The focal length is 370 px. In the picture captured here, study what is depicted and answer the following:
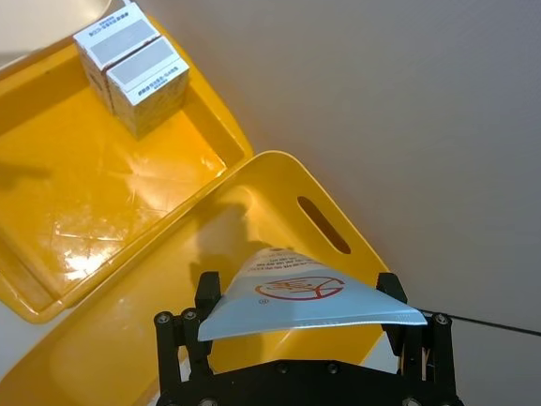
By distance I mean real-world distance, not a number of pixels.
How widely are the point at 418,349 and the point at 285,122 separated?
247 millimetres

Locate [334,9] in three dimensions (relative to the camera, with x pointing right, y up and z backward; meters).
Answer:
(0.038, 0.115, -0.218)

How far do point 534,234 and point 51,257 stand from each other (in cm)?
40.4

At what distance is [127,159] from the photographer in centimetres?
39.7

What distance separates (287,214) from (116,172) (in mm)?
190

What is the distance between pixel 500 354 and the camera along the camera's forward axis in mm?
315

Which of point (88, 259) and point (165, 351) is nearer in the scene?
point (165, 351)

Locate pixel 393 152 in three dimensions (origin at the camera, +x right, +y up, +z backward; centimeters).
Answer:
(8.6, 3.5, -25.7)

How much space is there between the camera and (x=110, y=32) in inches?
12.13

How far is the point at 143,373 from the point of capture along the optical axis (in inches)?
15.05

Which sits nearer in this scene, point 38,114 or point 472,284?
point 472,284

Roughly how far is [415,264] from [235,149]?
0.206 metres

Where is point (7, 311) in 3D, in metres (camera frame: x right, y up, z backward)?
(-0.252, -0.104, -0.351)

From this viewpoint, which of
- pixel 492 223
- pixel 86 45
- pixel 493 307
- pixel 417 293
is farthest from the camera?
pixel 417 293

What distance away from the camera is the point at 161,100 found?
34.9 centimetres

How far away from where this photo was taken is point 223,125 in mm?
366

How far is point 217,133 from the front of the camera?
38.7 cm

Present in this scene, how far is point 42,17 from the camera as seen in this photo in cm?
38.7

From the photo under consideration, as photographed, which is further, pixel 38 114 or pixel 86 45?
pixel 38 114

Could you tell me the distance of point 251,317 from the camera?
137mm

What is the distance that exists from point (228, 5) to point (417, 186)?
0.672 ft

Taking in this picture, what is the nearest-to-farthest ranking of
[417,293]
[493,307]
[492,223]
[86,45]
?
[492,223] < [493,307] < [86,45] < [417,293]

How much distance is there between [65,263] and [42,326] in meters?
0.064
